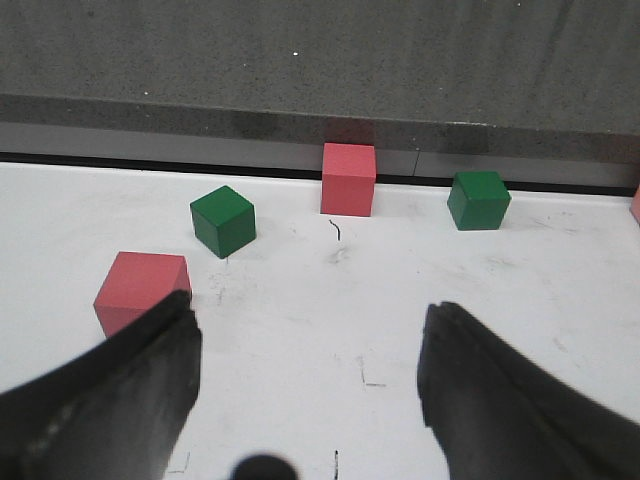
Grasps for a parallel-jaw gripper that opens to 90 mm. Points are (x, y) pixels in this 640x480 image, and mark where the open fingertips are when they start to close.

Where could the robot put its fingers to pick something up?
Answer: [[191, 242], [257, 212]]

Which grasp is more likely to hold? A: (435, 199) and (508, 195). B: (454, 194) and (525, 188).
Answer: A

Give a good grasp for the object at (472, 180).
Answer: [[443, 191], [510, 218]]

